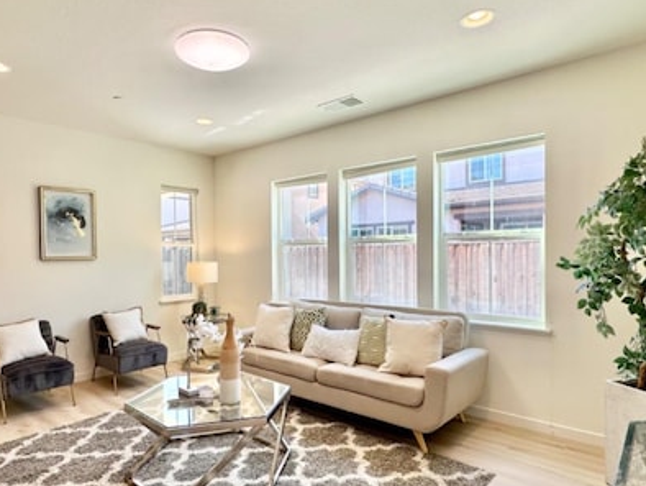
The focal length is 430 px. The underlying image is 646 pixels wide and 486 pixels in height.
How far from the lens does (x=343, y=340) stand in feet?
12.0

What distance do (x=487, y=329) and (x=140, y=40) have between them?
3301 mm

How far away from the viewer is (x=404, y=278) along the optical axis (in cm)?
415

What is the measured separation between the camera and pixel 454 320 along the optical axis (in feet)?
11.7

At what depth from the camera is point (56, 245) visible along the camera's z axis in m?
4.28

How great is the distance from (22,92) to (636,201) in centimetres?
434

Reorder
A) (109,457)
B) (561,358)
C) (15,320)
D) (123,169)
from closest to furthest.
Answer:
(109,457), (561,358), (15,320), (123,169)

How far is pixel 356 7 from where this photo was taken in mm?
2421

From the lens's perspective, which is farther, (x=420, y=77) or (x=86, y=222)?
(x=86, y=222)

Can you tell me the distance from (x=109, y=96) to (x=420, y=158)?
276 centimetres

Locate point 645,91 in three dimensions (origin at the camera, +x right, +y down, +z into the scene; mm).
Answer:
(2077, -979, 2999)

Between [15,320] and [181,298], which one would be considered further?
[181,298]

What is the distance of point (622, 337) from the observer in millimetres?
3032

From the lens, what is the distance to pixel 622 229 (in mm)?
2425

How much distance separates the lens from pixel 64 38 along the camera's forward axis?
8.47 feet

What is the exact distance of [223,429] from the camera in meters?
2.29

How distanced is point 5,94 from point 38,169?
0.93 meters

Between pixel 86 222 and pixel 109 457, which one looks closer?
pixel 109 457

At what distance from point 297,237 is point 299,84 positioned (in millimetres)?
2015

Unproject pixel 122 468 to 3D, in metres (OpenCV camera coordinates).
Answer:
(-1.28, 1.44, 2.59)

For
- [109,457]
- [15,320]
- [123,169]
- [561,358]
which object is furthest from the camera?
[123,169]

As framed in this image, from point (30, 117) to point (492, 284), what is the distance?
14.9ft

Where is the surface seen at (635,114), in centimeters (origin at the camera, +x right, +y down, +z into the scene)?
(204, -84, 303)
